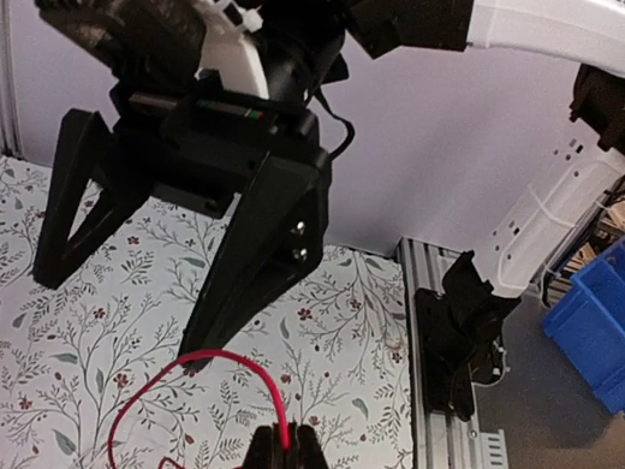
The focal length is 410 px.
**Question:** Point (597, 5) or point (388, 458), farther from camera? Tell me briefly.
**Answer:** That's point (388, 458).

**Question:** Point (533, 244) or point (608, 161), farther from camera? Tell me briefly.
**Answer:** That's point (533, 244).

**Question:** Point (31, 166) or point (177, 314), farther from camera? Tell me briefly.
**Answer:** That's point (31, 166).

